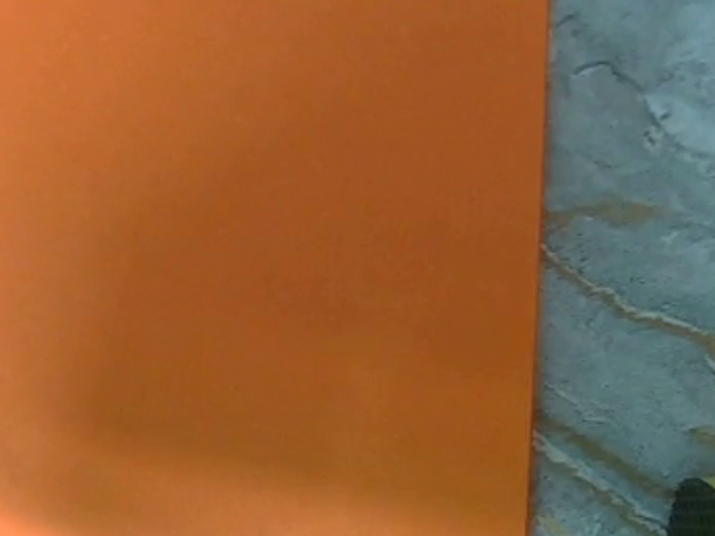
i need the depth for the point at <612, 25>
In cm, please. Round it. 9 cm
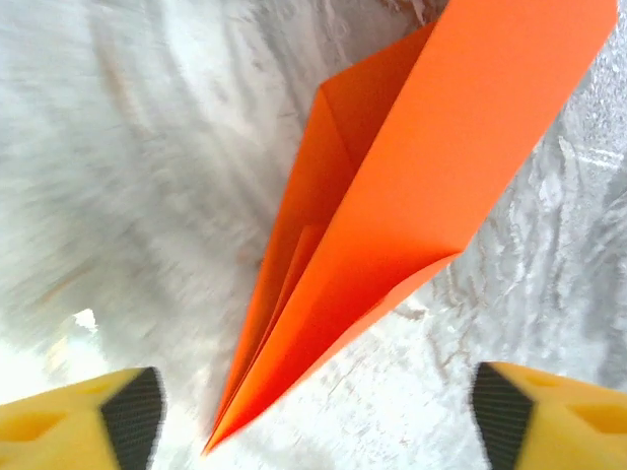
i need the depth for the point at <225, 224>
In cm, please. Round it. 11 cm
